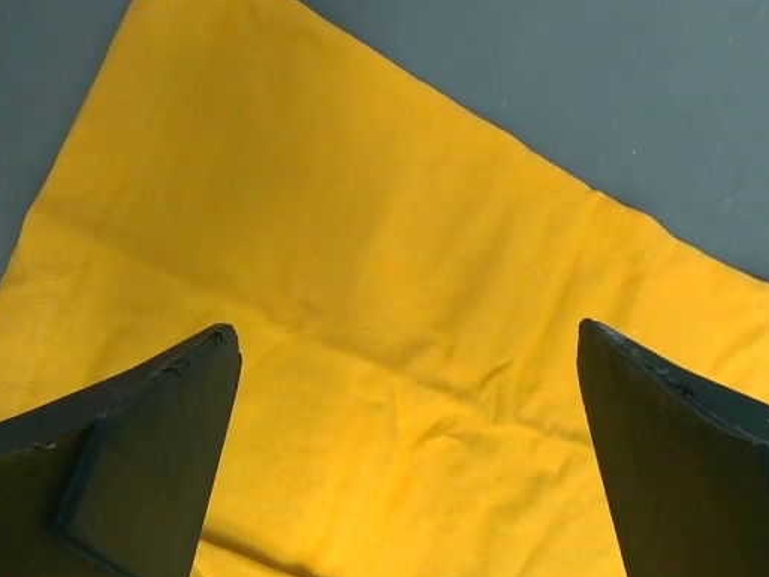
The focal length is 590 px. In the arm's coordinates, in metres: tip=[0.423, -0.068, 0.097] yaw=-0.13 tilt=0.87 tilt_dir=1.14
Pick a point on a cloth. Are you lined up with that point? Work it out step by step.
Cloth: pixel (255, 175)
Going straight down, the gripper lands at: (341, 303)
Error right in the image ≈ -0.031 m
Error up in the image ≈ 0.046 m
Image right, in the arm's axes = (cos(yaw), sin(yaw)) = (cos(-0.13), sin(-0.13)) = (0.992, -0.130)
Image up, in the arm's axes = (-sin(yaw), cos(yaw)) = (0.130, 0.992)
Move = error right × image right + error up × image up = -0.031 × (0.992, -0.130) + 0.046 × (0.130, 0.992) = (-0.025, 0.050) m
Goal = tip + move = (0.423, -0.068) + (-0.025, 0.050) = (0.398, -0.018) m
Distance to move = √((-0.025)² + 0.050²) = 0.056 m
Lined up (within 0.02 m)? 0.056 ≥ 0.02, so no
